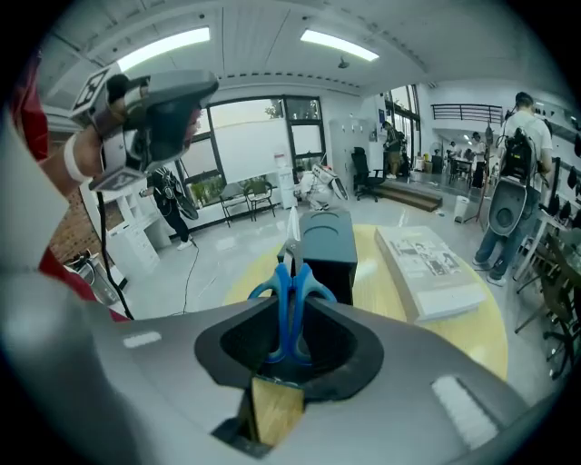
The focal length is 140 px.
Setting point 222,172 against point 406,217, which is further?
point 222,172

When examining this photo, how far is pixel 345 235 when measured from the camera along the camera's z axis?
0.30 metres

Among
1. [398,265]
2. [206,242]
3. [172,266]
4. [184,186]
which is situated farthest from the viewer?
[184,186]

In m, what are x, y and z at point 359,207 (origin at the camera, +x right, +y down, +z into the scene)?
(1.217, -0.405, 2.323)

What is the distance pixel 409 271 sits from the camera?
0.680ft

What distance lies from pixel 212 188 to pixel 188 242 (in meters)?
1.32

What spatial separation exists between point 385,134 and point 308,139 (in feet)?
8.03

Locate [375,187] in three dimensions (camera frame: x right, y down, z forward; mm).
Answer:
(1942, -986, 2828)

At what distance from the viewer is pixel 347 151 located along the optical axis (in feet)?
8.49

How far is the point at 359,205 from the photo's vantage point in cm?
240.4

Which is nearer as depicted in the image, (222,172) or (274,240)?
(274,240)

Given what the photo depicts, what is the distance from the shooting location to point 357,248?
1.154 feet

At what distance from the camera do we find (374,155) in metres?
2.83

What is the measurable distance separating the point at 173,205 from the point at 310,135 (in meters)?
3.17

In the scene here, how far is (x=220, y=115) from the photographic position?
213.9 centimetres

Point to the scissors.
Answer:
(290, 295)

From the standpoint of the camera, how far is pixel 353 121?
2.38m

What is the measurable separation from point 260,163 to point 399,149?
3.60 meters
